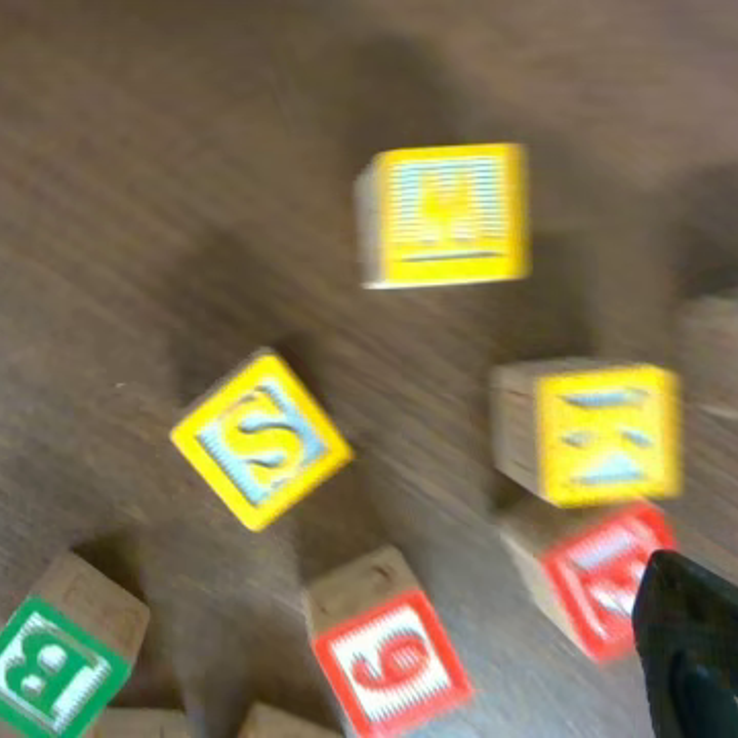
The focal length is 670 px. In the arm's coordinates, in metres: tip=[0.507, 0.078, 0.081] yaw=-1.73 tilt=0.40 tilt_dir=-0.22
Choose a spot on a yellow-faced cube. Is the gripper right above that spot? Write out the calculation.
Yellow-faced cube: at (259, 439)
Going straight down, the gripper lands at: (261, 502)
Offset right in the picture ≈ 0.000 m
Offset up in the picture ≈ 0.014 m
Picture right, in the arm's axes = (cos(yaw), sin(yaw)) = (cos(-1.73), sin(-1.73)) = (-0.159, -0.987)
Picture up, in the arm's axes = (-sin(yaw), cos(yaw)) = (0.987, -0.159)
Move = offset right × picture right + offset up × picture up = 0.000 × (-0.159, -0.987) + 0.014 × (0.987, -0.159) = (0.014, -0.002) m
New position = tip + move = (0.507, 0.078) + (0.014, -0.002) = (0.521, 0.076) m
Length of the move = √(0.014² + (-0.002)²) = 0.014 m
Lined up (within 0.02 m)? 0.014 < 0.02, so yes
